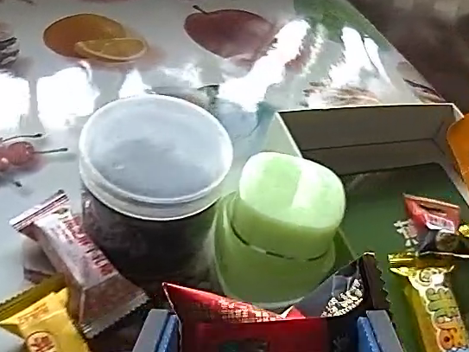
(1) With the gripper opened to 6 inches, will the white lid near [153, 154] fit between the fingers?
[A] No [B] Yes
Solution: B
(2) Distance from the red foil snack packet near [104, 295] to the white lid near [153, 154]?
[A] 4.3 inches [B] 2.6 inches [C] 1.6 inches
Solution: B
